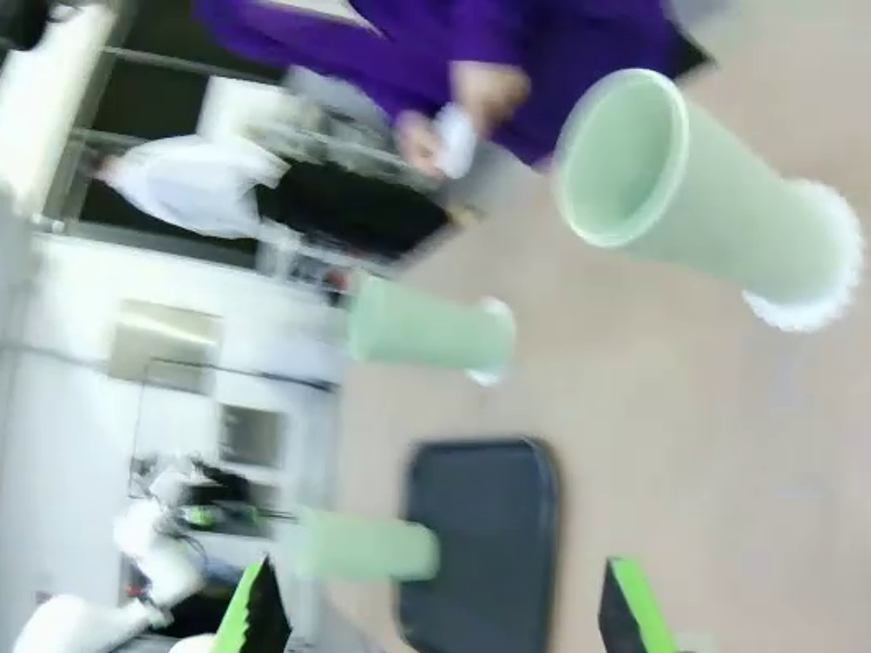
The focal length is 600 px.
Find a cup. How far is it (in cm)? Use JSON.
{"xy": [345, 545], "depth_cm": 66.7}
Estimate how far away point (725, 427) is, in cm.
36.1
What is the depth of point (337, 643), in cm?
374.9
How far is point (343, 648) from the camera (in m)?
3.643
